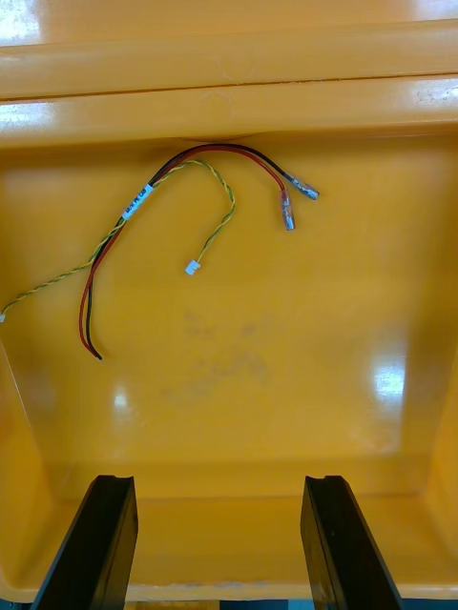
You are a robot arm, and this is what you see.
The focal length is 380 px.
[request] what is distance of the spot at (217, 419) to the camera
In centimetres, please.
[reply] Around 27.0 centimetres.
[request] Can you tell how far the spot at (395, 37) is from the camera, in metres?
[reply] Around 0.123 metres.
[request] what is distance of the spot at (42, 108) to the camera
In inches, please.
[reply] Around 5.2 inches.
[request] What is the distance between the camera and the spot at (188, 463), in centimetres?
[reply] Around 28.7 centimetres.
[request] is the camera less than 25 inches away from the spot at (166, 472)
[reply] Yes.
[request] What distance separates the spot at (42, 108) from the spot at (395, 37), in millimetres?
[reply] Around 122 millimetres.
